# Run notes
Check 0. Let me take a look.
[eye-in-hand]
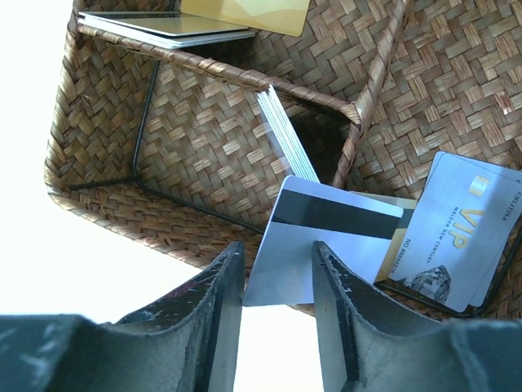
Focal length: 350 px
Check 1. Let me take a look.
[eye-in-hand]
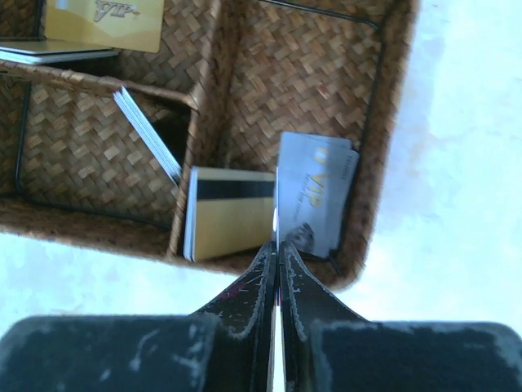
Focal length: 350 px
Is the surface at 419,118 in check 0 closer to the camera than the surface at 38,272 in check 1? Yes
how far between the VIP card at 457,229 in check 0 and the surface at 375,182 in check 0 About 56 millimetres
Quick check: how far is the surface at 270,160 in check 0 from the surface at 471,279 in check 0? About 143 millimetres
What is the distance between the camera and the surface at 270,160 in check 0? About 235 millimetres
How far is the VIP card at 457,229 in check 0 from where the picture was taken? About 200 millimetres
